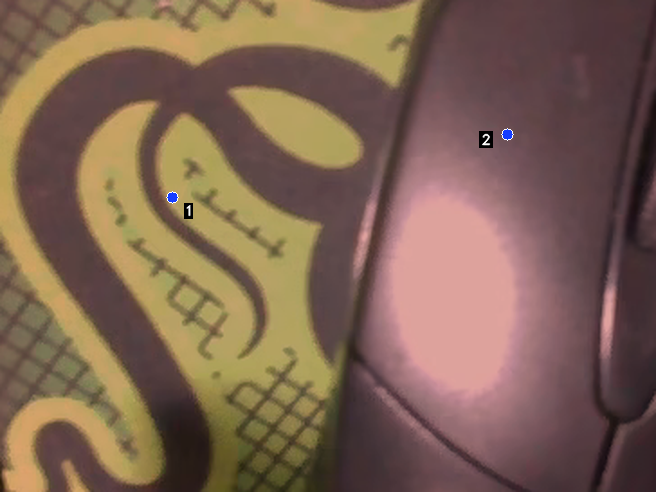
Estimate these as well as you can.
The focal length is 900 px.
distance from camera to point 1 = 120 mm
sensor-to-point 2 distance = 92 mm
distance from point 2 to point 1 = 48 mm
